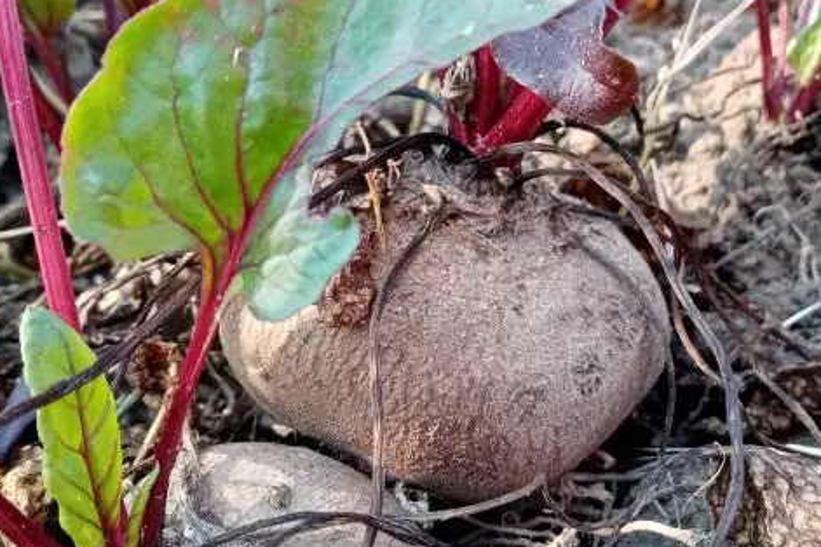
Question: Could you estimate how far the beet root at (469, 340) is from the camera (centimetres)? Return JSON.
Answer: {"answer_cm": 32}

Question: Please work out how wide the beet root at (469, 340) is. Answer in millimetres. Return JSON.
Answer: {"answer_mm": 96}

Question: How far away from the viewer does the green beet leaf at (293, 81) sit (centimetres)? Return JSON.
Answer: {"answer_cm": 26}

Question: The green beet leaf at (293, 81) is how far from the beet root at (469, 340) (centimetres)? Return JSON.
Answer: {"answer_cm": 8}

